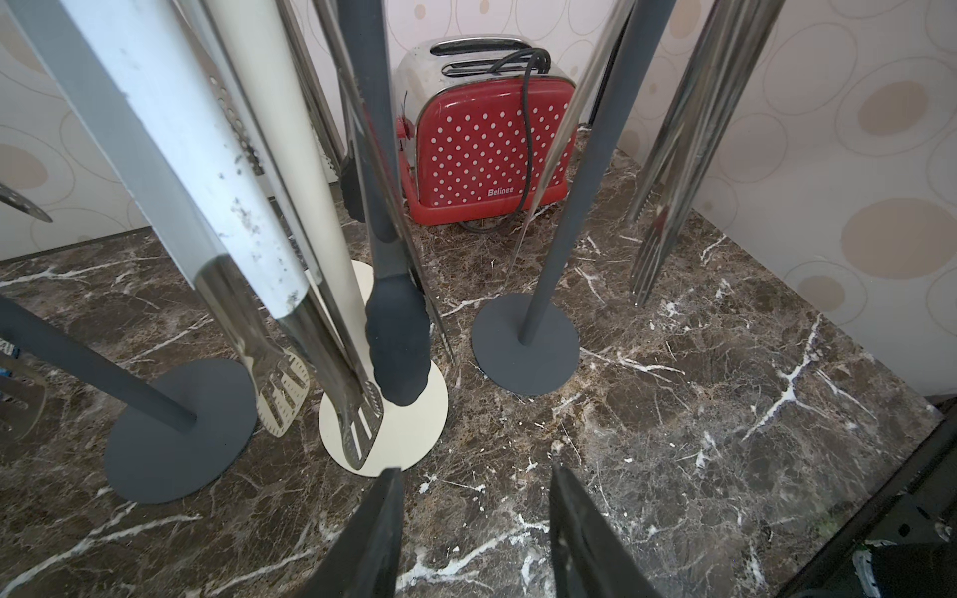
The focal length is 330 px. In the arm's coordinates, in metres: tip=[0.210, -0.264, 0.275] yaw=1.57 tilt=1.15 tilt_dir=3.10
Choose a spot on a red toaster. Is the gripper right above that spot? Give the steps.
Red toaster: at (463, 144)
Going straight down, the gripper lands at: (448, 554)
Offset right in the image ≈ -0.002 m
Offset up in the image ≈ 0.409 m
Image right, in the arm's axes = (cos(yaw), sin(yaw)) = (cos(1.57), sin(1.57)) = (0.001, 1.000)
Image up, in the arm's axes = (-sin(yaw), cos(yaw)) = (-1.000, 0.001)
Move = offset right · image right + offset up · image up = -0.002 · (0.001, 1.000) + 0.409 · (-1.000, 0.001) = (-0.409, -0.002) m
New position = tip + move = (0.210, -0.264) + (-0.409, -0.002) = (-0.199, -0.266) m
Length of the move = √((-0.409)² + (-0.002)²) = 0.409 m
Lined up (within 0.02 m)? 0.409 ≥ 0.02, so no
